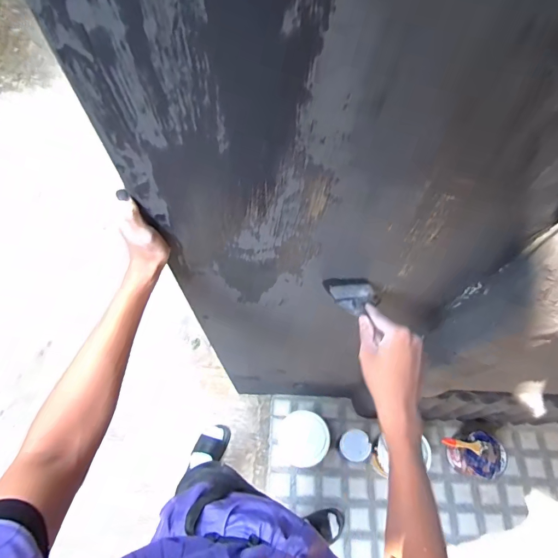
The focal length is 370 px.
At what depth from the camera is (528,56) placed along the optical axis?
0.270 m

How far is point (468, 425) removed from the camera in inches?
62.82

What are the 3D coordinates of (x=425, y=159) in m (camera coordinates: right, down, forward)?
(0.141, -0.115, 0.358)

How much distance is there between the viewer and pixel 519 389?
1102 mm

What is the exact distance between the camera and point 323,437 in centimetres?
134.3

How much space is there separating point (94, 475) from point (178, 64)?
1689mm

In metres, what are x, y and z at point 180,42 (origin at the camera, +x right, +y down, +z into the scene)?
(-0.069, -0.166, 0.261)

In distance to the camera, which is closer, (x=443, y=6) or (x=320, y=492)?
(x=443, y=6)

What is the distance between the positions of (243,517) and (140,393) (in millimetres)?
1259

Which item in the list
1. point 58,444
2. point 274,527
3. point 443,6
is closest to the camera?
point 443,6

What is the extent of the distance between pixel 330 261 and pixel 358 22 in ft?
1.126

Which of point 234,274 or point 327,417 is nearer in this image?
point 234,274

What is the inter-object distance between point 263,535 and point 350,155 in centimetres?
50.2

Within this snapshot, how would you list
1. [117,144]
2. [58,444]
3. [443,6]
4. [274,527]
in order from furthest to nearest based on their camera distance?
[274,527]
[58,444]
[117,144]
[443,6]

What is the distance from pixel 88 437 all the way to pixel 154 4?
1.414ft

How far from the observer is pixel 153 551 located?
0.404 metres

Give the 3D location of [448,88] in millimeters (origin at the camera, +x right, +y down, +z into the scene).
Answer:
(133, -149, 290)

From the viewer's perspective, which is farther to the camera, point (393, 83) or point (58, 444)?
point (58, 444)

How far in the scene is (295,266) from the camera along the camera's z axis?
563 mm

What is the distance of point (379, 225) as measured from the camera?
0.464 m

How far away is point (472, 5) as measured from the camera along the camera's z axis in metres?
0.239

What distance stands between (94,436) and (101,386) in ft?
0.190

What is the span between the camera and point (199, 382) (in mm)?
1666
